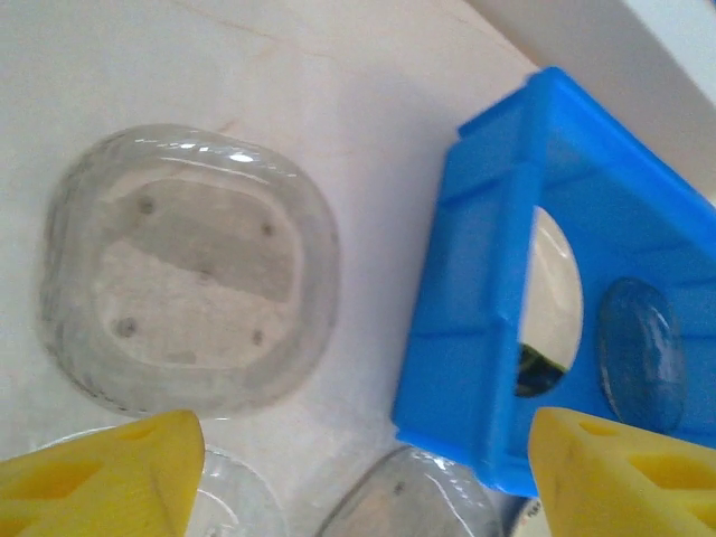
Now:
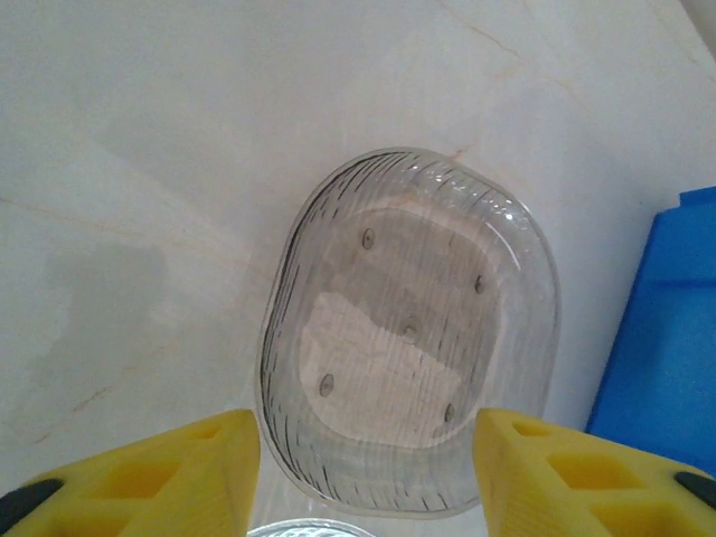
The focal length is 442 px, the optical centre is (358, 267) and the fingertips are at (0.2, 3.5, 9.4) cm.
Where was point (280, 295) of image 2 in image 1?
[56, 260]
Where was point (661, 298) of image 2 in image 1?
[448, 216]
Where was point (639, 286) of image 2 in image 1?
[438, 214]
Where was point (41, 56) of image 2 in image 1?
out of view
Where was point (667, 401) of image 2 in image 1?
[450, 294]
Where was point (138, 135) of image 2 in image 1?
out of view
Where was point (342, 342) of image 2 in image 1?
[138, 291]
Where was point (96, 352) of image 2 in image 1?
out of view
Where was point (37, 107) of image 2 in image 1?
out of view
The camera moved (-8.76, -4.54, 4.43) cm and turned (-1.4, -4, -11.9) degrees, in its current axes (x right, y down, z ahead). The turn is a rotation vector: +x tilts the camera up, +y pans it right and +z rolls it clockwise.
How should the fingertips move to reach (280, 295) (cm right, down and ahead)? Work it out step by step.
Same point in image 1: (56, 260)
Lens distortion: small
Without the rotation = (56, 260) rotated by (1.4, 4, 11.9) degrees = (107, 193)
Parallax in x = 107 − 280 = -173 px
Pixels from centre = 107 − 358 = -251 px
Depth = (focal length × move right − pixels from centre × move ahead) / parallax = (442 × (-8.76) − (-251) × 4.43) / (-173) = (-3871.92 − (-1111.93)) / (-173) = -2759.99 / (-173) = 16.0 cm
Right of the camera = (x − centre x) × depth / focal length = (280 − 358) × 16.0 / 442 = -2.8 cm
Down from the camera = (y − centre y) × depth / focal length = (295 − 267) × 16.0 / 442 = 1.0 cm
From the fingertips = (right, down, depth) − fingertips = (-2.8, 1.0, 16.0) − (0.2, 3.5, 9.4) = (-3.0, -2.5, 6.6) cm
Between the fingers? no
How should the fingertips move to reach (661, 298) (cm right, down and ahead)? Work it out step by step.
Same point in image 1: (448, 216)
Lens distortion: small
Without the rotation = (448, 216) rotated by (1.4, 4, 11.9) degrees = (491, 227)
Parallax in x = 491 − 661 = -170 px
Pixels from centre = 491 − 358 = 133 px
Depth = (focal length × move right − pixels from centre × move ahead) / parallax = (442 × (-8.76) − 133 × 4.43) / (-170) = (-3871.92 − 589.19) / (-170) = -4461.11 / (-170) = 26.2 cm
Right of the camera ≈ 18.2 cm
Down from the camera ≈ 1.8 cm
From the fingertips = (right, down, depth) − fingertips = (18.2, 1.8, 26.2) − (0.2, 3.5, 9.4) = (18.0, -1.7, 16.8) cm
Between the fingers? no
